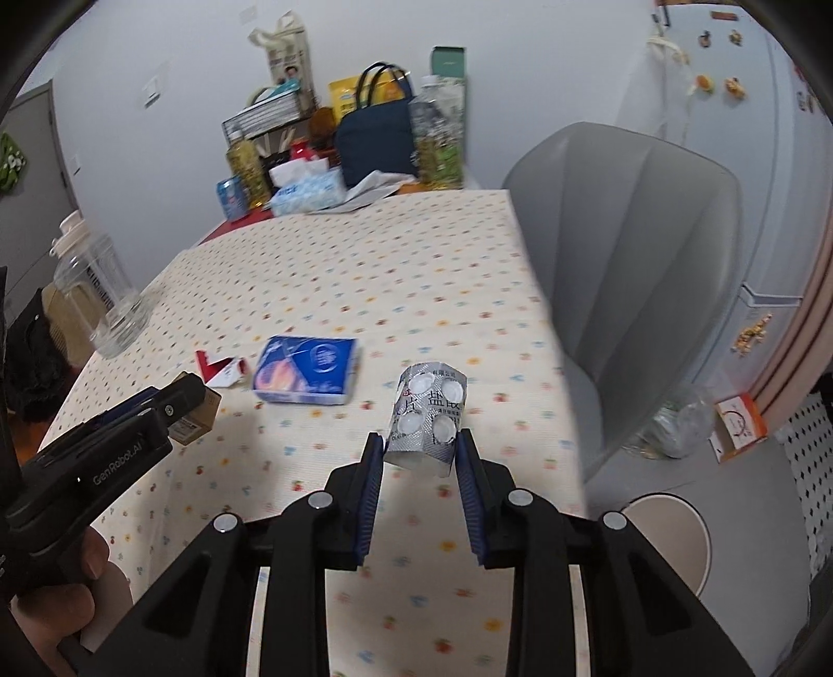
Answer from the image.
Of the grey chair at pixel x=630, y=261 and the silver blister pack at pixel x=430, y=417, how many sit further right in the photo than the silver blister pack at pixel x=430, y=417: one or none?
One
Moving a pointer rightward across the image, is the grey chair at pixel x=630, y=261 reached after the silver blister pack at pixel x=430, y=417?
Yes
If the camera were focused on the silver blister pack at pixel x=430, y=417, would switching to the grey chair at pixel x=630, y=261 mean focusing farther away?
Yes
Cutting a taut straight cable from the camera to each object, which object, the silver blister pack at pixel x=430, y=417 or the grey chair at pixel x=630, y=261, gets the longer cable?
The grey chair
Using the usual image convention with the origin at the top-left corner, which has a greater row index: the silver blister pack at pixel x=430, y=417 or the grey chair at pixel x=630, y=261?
The silver blister pack
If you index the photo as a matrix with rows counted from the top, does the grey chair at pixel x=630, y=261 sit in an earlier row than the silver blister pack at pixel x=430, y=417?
Yes
